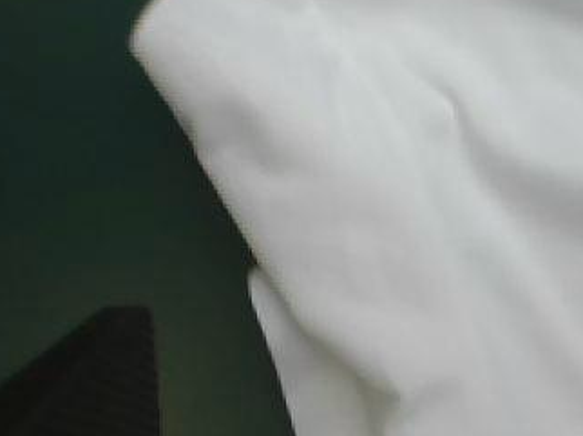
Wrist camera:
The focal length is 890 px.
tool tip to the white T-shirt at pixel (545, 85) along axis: 17.2 cm.
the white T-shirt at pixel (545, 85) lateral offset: Right by 4.4 cm.
